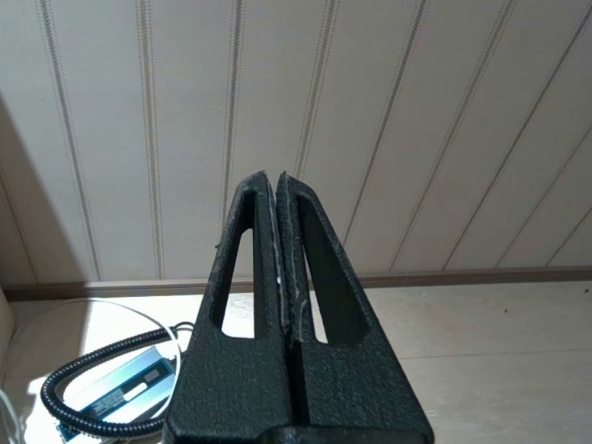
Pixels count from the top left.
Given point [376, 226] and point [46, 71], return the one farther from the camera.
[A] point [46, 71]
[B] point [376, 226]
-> B
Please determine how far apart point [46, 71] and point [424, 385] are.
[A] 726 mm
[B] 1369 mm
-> A
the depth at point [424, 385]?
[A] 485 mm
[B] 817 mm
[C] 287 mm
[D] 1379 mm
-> B
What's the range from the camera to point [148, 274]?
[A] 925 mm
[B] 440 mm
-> A
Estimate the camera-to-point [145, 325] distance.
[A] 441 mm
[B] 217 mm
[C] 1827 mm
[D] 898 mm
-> D
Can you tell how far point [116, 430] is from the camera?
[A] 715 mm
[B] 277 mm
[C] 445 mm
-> A
